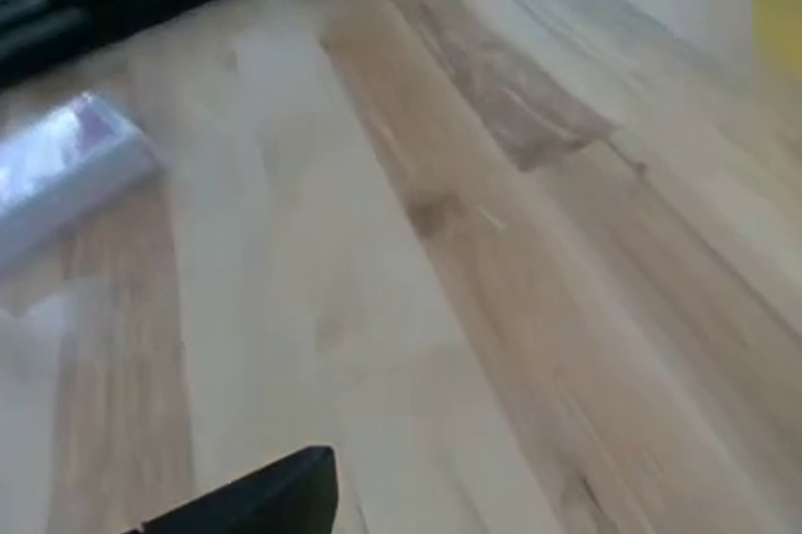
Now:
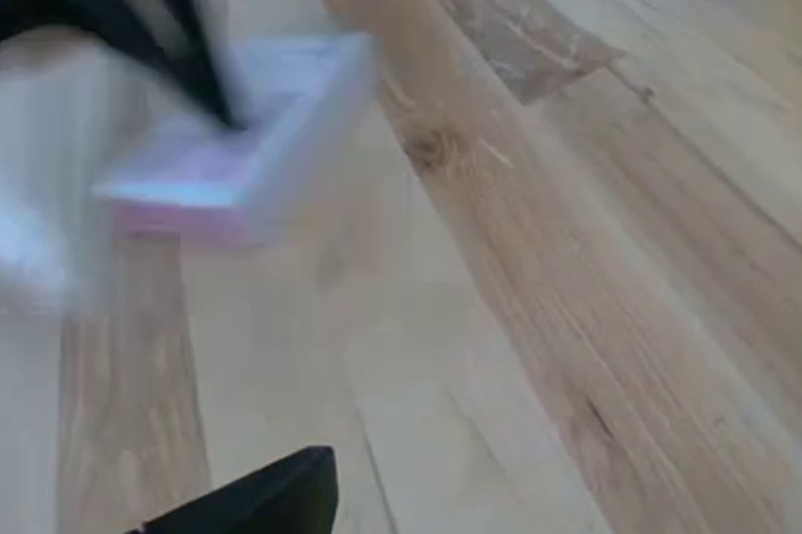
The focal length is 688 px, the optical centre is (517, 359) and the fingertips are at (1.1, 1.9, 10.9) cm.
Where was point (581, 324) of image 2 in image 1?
[574, 395]
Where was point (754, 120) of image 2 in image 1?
[745, 200]
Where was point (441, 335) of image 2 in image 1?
[435, 399]
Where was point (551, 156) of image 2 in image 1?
[547, 225]
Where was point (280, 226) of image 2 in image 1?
[280, 281]
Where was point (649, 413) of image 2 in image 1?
[640, 488]
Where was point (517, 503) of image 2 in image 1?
out of view
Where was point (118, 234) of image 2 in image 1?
[118, 280]
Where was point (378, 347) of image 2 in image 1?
[373, 406]
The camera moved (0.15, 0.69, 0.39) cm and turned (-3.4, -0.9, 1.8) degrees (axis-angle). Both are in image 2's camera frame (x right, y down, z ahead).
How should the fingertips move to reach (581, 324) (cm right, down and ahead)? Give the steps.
Match in image 1: (574, 395)
Lens distortion: small
Corrected for the turn = (574, 395) rotated by (3.4, 0.9, -1.8) degrees = (585, 352)
Shift in y = 352 − 324 = 28 px
Pixels from centre = 352 − 359 = -7 px
Depth = (focal length × move down − pixels from centre × move ahead) / shift = (688 × 0.69 − (-7) × 0.39) / 28 = (474.72 − (-2.73)) / 28 = 477.45 / 28 = 17.1 cm
Right of the camera = (x − centre x) × depth / focal length = (581 − 517) × 17.1 / 688 = 1.6 cm
Down from the camera = (y − centre y) × depth / focal length = (324 − 359) × 17.1 / 688 = -0.9 cm
From the fingertips = (right, down, depth) − fingertips = (1.6, -0.9, 17.1) − (1.1, 1.9, 10.9) = (0.5, -2.8, 6.2) cm
If I closed now, would that point be between the fingertips? no
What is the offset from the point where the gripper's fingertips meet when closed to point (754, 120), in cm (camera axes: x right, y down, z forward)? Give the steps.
Match in image 1: (745, 200)
Lens distortion: small
Corrected for the turn = (745, 200) rotated by (3.4, 0.9, -1.8) degrees = (755, 148)
Shift in y = 148 − 120 = 28 px
Pixels from centre = 148 − 359 = -211 px
Depth = (focal length × move down − pixels from centre × move ahead) / shift = (688 × 0.69 − (-211) × 0.39) / 28 = (474.72 − (-82.29)) / 28 = 557.01 / 28 = 19.9 cm
Right of the camera = (x − centre x) × depth / focal length = (754 − 517) × 19.9 / 688 = 6.9 cm
Down from the camera = (y − centre y) × depth / focal length = (120 − 359) × 19.9 / 688 = -6.9 cm
From the fingertips = (right, down, depth) − fingertips = (6.9, -6.9, 19.9) − (1.1, 1.9, 10.9) = (5.8, -8.8, 9.0) cm
If I closed now, would that point be between the fingertips? no
